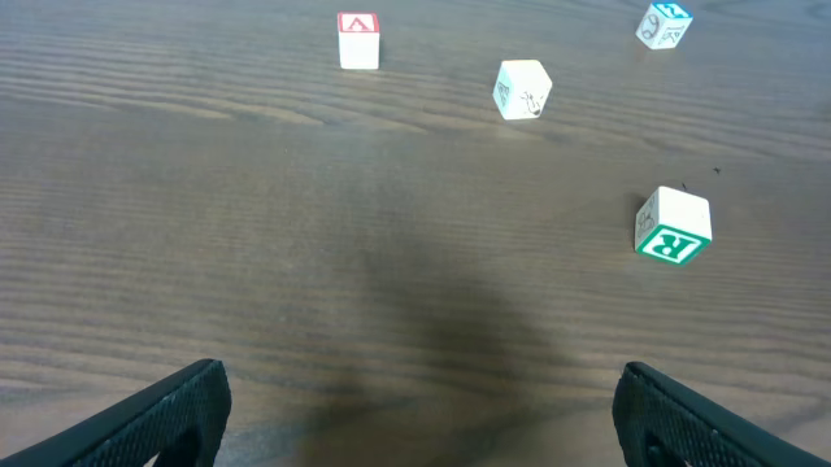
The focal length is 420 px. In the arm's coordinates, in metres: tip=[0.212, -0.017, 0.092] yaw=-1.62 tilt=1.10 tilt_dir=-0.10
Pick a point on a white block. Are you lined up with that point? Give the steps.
White block: at (359, 27)
Going straight down, the gripper lands at: (389, 457)
Offset right in the picture ≈ -0.039 m
Offset up in the picture ≈ 0.278 m
Picture right, in the arm's axes = (cos(yaw), sin(yaw)) = (cos(-1.62), sin(-1.62)) = (-0.049, -0.999)
Picture up, in the arm's axes = (-sin(yaw), cos(yaw)) = (0.999, -0.049)
Move = offset right × picture right + offset up × picture up = -0.039 × (-0.049, -0.999) + 0.278 × (0.999, -0.049) = (0.280, 0.025) m
Goal = tip + move = (0.212, -0.017) + (0.280, 0.025) = (0.492, 0.008) m
Length of the move = √(0.280² + 0.025²) = 0.281 m
Lined up (within 0.02 m)? 0.281 ≥ 0.02, so no
